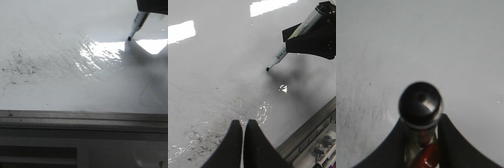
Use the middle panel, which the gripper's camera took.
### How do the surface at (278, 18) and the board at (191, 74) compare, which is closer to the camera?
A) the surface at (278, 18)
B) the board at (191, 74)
B

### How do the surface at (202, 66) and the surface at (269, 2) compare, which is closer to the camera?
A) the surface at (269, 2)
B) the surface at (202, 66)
B

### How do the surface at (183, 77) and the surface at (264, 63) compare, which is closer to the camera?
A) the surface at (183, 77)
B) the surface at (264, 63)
A

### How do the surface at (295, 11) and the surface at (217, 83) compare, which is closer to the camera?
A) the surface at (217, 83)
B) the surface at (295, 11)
A

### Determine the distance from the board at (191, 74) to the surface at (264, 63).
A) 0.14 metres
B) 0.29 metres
A

